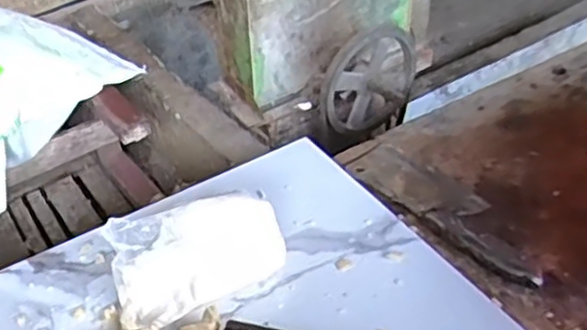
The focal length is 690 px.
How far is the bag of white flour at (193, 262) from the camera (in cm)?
64.4
